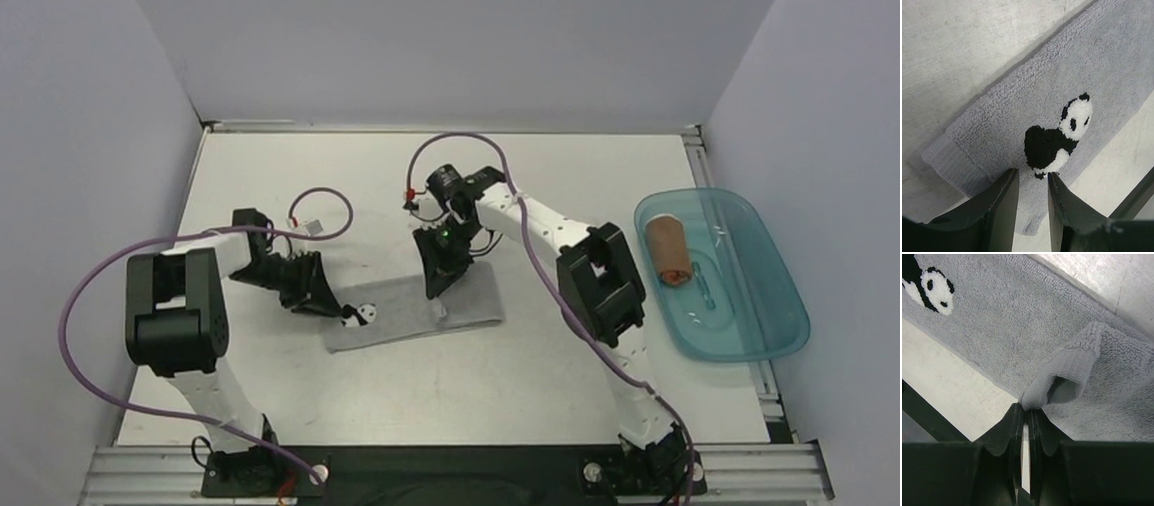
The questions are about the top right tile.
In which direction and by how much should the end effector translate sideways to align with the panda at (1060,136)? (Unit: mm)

19 millimetres to the right

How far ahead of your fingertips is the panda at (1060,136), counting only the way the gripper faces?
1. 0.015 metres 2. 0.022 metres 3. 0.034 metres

3

